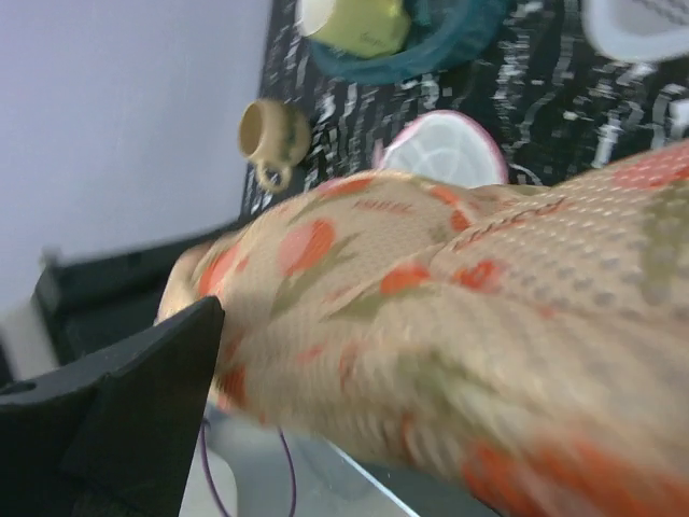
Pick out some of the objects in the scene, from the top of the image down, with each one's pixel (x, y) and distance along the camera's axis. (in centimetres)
- yellow green cup: [362, 28]; 46.0 cm
- white plastic container: [621, 30]; 32.6 cm
- blue plastic basket: [444, 35]; 35.6 cm
- yellow mug: [272, 134]; 58.6 cm
- white plastic container: [441, 145]; 43.9 cm

